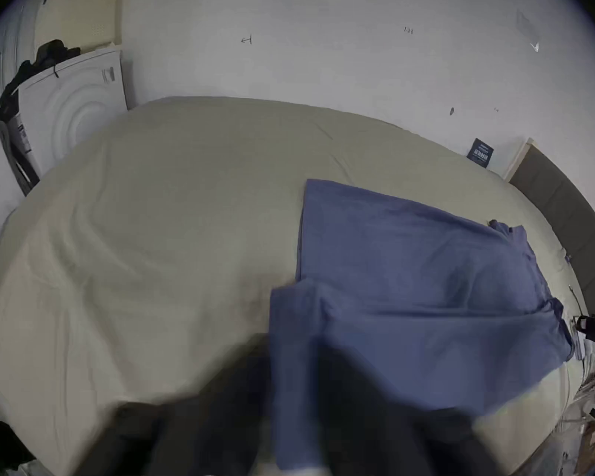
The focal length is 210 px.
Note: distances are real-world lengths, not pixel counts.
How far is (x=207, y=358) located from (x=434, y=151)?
924 millimetres

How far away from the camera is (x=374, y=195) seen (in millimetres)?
315

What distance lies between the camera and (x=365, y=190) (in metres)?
0.320

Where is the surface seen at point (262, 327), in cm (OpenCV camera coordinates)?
(-3.1, 7.9, 17.3)

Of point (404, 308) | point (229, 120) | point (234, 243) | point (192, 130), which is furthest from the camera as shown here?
point (229, 120)

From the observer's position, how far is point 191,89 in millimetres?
765

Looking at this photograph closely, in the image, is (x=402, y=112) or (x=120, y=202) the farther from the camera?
(x=402, y=112)

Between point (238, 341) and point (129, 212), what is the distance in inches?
9.41

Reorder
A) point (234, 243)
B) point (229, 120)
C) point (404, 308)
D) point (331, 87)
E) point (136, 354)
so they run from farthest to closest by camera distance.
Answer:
point (331, 87) → point (229, 120) → point (234, 243) → point (404, 308) → point (136, 354)

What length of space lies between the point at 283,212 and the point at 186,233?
125 mm

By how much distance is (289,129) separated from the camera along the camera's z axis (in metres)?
0.488

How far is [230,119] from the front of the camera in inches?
20.09

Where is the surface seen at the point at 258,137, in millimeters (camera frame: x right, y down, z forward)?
(-84, -220, 424)

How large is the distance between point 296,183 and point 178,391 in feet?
0.995

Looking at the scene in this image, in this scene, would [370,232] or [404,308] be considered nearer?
[404,308]

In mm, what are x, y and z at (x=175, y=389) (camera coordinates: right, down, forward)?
(-101, 123, 123)

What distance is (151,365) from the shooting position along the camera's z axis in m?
0.130

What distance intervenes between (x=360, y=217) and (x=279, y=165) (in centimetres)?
16.9

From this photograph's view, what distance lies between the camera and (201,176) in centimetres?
30.5

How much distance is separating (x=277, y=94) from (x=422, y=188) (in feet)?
2.472

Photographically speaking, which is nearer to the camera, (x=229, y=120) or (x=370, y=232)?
(x=370, y=232)

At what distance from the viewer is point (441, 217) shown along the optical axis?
300 mm

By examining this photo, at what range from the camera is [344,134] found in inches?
20.85
